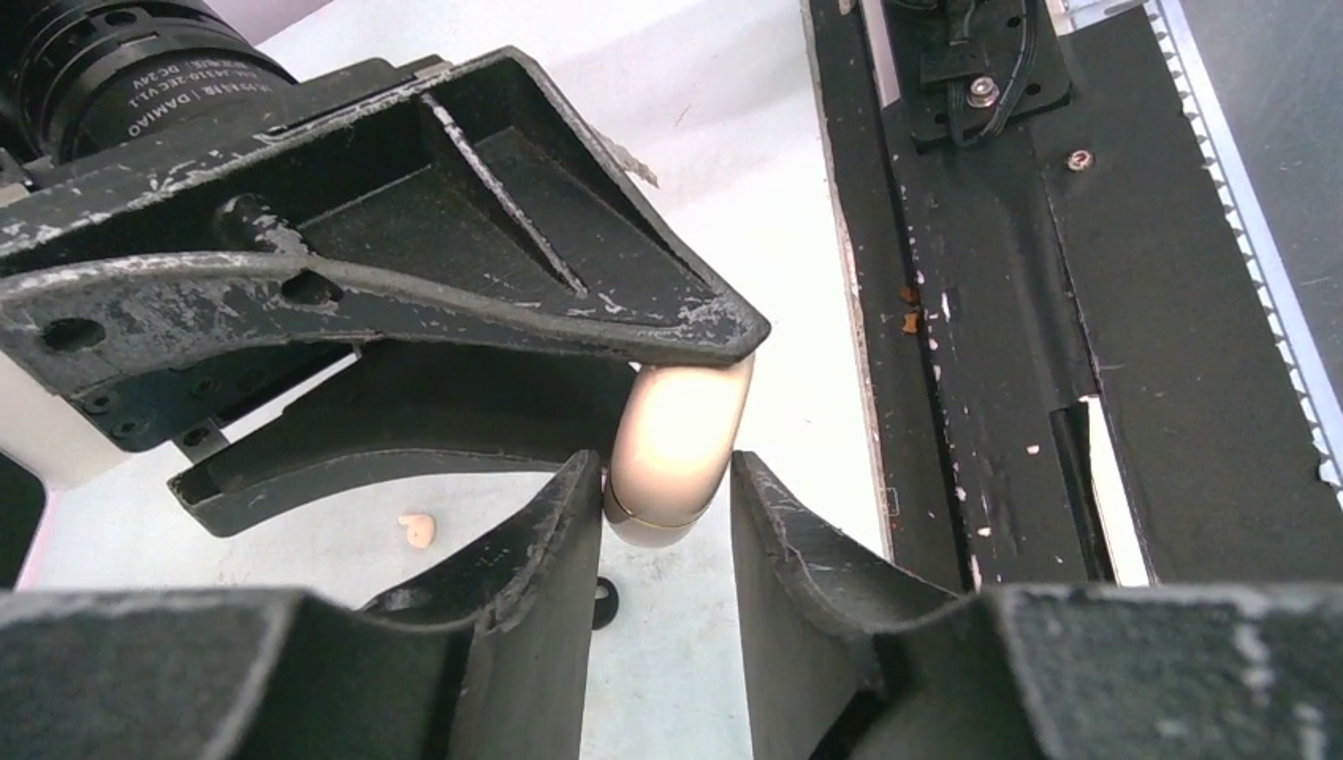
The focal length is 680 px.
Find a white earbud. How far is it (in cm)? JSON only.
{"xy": [688, 399], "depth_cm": 12.9}
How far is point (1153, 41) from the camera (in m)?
0.295
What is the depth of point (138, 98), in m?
0.141
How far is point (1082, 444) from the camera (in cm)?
26.6
